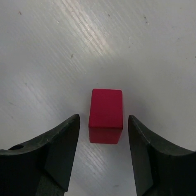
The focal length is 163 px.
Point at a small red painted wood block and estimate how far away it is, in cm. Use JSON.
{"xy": [106, 113], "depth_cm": 14.1}
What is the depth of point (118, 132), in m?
0.14
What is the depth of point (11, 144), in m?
0.17
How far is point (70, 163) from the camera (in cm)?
11.6
